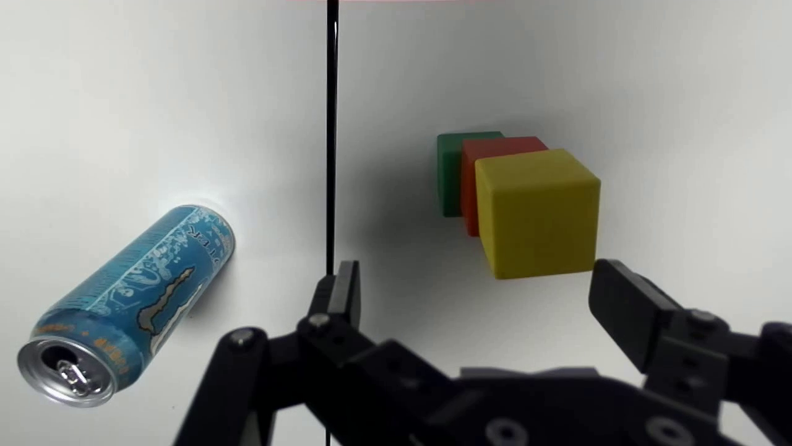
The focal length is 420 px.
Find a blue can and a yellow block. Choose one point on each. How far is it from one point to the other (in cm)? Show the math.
Blue can: at (135, 297), depth ≈ 26.4 cm
Yellow block: at (539, 216), depth ≈ 19.8 cm
Gap across the image ≈ 23.3 cm
Depth gap = 26.4 - 19.8 = 6.6 cm
Distance = sqrt(gap across the image^2 + depth gap^2) = sqrt(23.3^2 + 6.6^2) = 24.2 cm
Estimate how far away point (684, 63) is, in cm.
30.1
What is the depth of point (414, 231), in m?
0.373
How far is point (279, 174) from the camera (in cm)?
35.6
